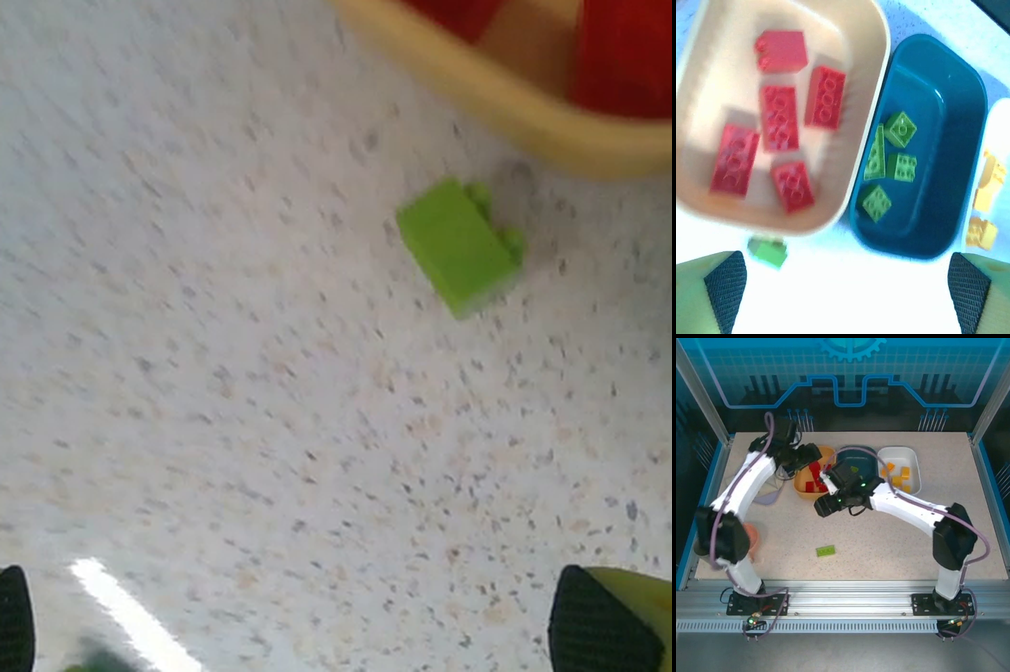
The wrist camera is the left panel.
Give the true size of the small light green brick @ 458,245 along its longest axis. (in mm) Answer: 33
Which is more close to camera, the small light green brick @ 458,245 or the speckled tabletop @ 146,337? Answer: small light green brick
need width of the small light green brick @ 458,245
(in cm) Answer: 2.3
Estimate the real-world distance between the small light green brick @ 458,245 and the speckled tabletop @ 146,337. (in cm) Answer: 11.0
